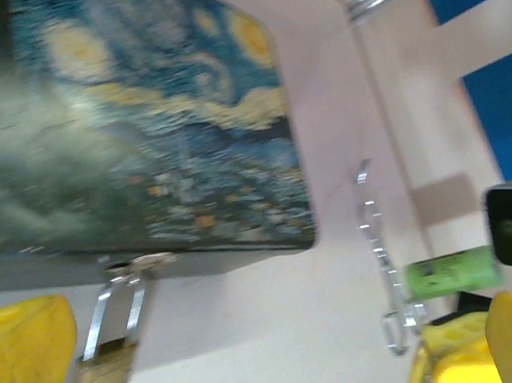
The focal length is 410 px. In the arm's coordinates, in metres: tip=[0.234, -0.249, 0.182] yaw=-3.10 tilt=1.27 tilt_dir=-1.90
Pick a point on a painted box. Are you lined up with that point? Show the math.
Painted box: at (116, 129)
Spot straight below the gripper: (94, 359)
Error right in the picture ≈ -0.016 m, ignoring height (the point only appears right of the landing spot because of the viewpoint)
Error up in the picture ≈ 0.090 m
Picture right, in the arm's axes = (cos(yaw), sin(yaw)) = (cos(-3.10), sin(-3.10)) = (-0.999, -0.042)
Picture up, in the arm's axes = (-sin(yaw), cos(yaw)) = (0.042, -0.999)
Move = error right × picture right + error up × picture up = -0.016 × (-0.999, -0.042) + 0.090 × (0.042, -0.999) = (0.020, -0.089) m
Target = tip + move = (0.234, -0.249) + (0.020, -0.089) = (0.254, -0.338) m
Length of the move = √(0.020² + (-0.089)²) = 0.091 m
Lined up (within 0.02 m)? 0.091 ≥ 0.02, so no
